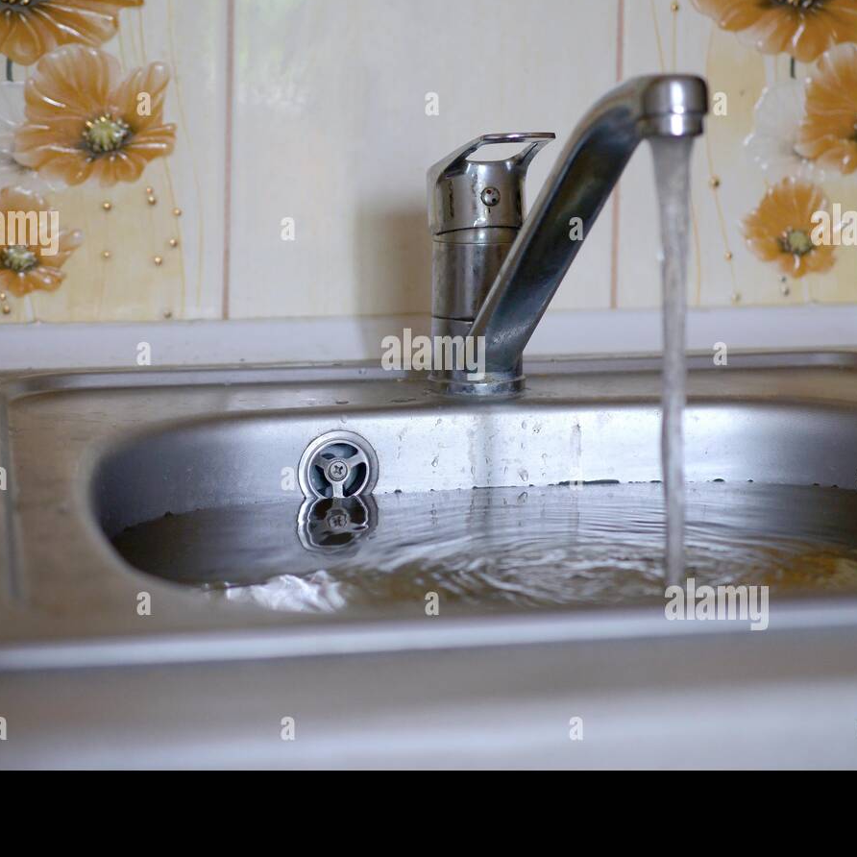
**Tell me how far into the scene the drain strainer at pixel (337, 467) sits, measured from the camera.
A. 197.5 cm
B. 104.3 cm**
B

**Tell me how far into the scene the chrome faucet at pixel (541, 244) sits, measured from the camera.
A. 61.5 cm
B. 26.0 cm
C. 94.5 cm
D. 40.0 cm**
C

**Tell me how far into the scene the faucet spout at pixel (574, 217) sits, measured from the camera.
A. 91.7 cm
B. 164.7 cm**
A

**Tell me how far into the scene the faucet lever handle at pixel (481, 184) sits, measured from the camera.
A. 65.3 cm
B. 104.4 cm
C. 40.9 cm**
B

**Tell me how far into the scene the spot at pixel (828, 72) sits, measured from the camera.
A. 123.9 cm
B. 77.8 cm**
A

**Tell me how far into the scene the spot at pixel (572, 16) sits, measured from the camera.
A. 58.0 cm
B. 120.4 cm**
B

